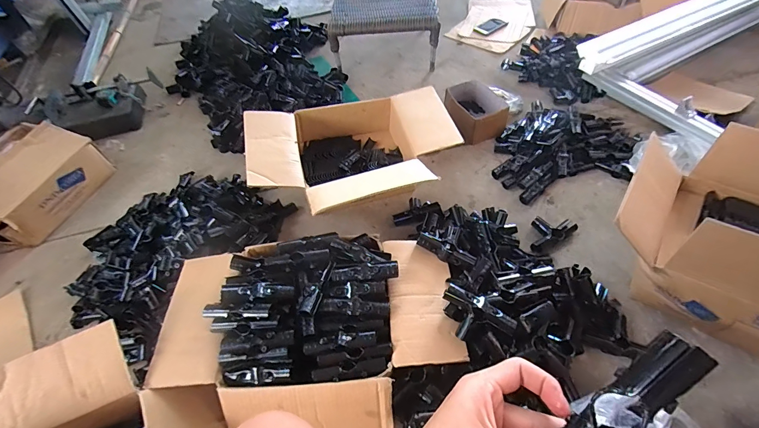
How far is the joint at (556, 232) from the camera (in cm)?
90.6
